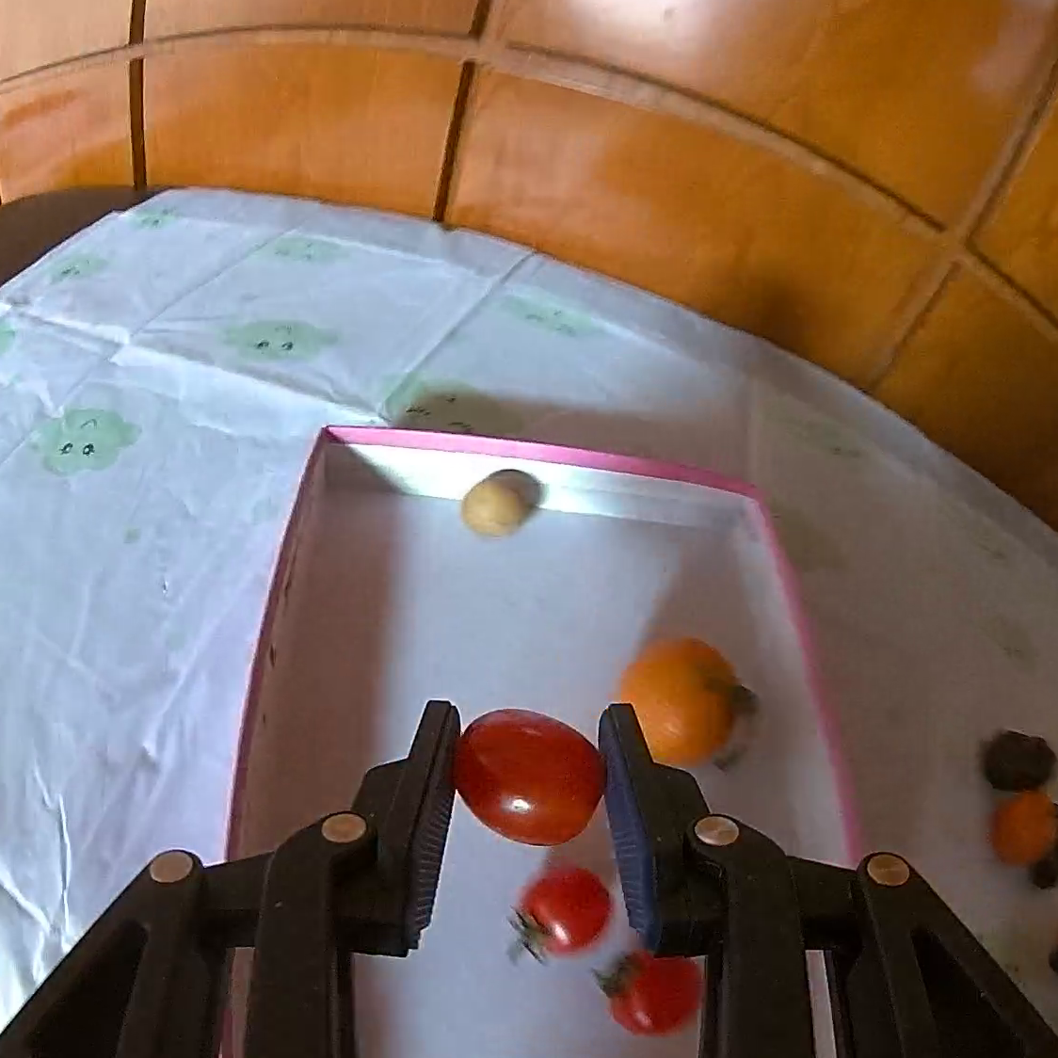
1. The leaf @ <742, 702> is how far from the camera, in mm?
167
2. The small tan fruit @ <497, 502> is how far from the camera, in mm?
212
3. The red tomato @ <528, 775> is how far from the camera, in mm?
99
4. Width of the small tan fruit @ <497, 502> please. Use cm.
2.3
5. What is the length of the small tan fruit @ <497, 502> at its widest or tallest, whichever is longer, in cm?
3.3
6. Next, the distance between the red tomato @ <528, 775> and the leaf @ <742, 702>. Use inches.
3.8
